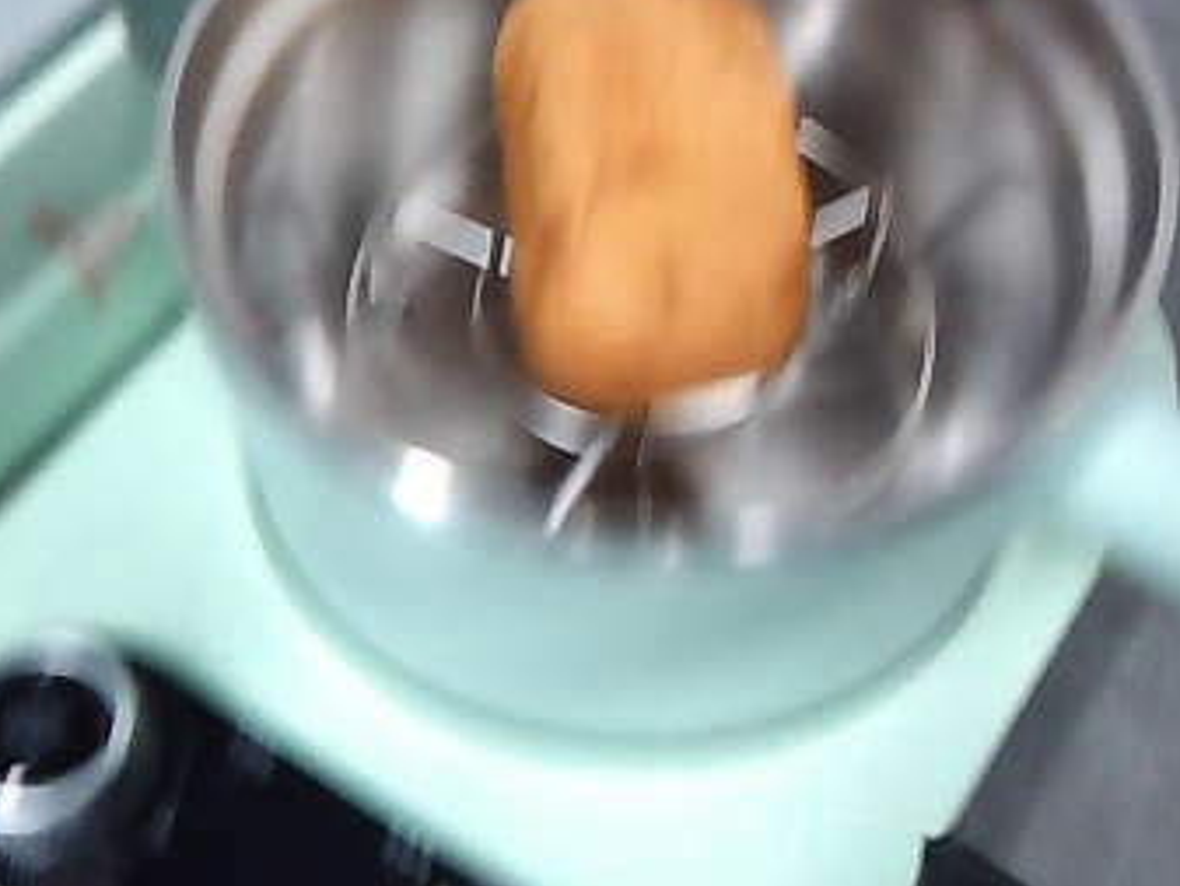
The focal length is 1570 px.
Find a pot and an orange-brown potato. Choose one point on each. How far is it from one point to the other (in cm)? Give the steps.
Pot: at (709, 565), depth ≈ 21.6 cm
Orange-brown potato: at (646, 110), depth ≈ 25.1 cm
Difference in the image plane ≈ 7.2 cm
Depth difference = 25.1 - 21.6 = 3.5 cm
Total distance = √(difference in the image plane² + depth difference²) = √(7.2² + 3.5²) = 8.0 cm
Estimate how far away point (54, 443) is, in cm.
31.5
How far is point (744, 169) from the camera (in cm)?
24.9
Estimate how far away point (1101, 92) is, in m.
0.26
